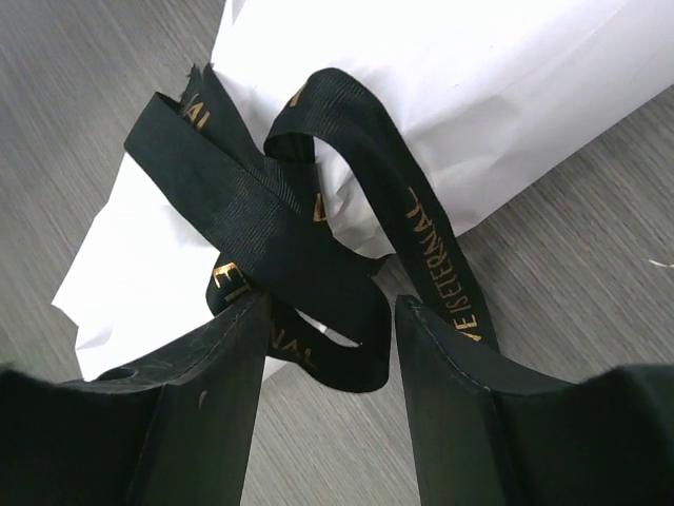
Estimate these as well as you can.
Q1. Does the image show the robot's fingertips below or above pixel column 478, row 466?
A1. Above

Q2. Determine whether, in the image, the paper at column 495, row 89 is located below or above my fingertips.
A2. Above

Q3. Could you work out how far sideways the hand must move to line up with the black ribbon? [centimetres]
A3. 2.3 to the left

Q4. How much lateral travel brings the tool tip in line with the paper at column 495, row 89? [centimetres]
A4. 4.6 to the right

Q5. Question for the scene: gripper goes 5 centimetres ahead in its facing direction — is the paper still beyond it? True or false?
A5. False

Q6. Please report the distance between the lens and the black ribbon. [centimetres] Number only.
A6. 12.1

